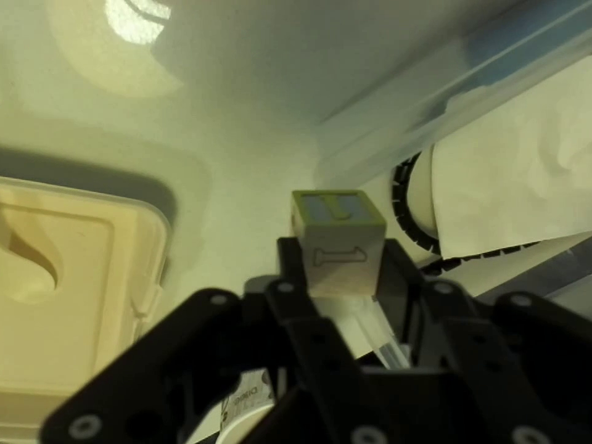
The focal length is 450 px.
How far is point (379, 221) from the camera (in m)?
0.16
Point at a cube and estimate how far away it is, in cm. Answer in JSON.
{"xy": [340, 250], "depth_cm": 15.9}
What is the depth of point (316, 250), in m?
0.16
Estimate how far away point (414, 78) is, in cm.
27.8
